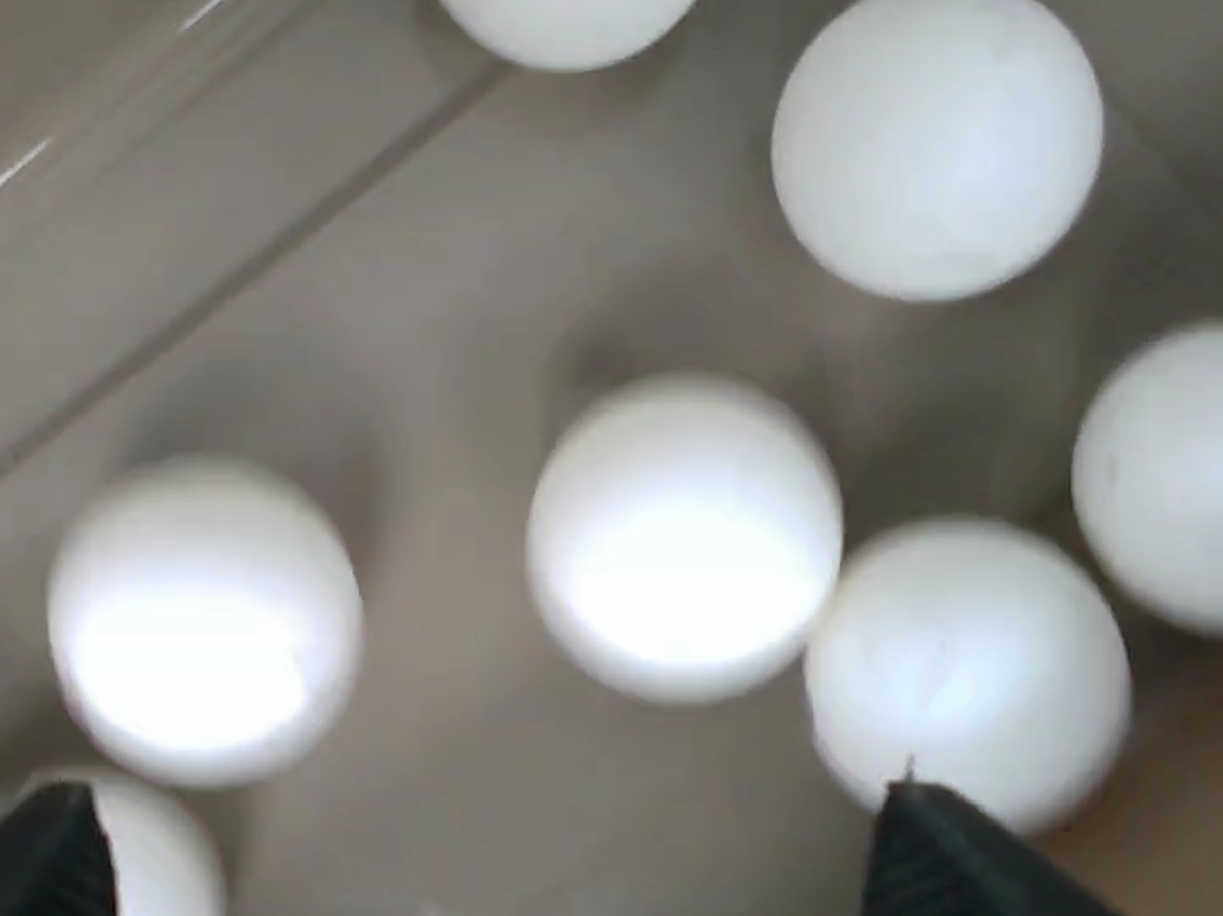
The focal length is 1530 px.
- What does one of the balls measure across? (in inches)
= 1.5
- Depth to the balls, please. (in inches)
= 7.4
